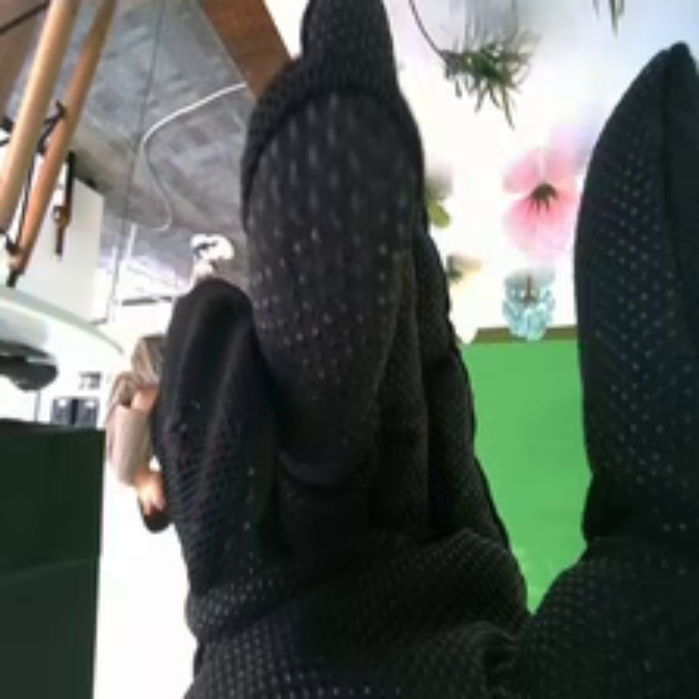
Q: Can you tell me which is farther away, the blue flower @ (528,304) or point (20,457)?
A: Point (20,457)
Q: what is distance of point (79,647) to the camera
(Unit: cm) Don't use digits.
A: Sixty-eight centimetres
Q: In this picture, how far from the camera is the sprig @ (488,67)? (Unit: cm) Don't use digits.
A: Sixteen centimetres
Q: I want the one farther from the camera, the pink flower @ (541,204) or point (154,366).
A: Point (154,366)
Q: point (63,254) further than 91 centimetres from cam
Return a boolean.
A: True
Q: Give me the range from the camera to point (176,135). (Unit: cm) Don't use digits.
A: One hundred sixty centimetres
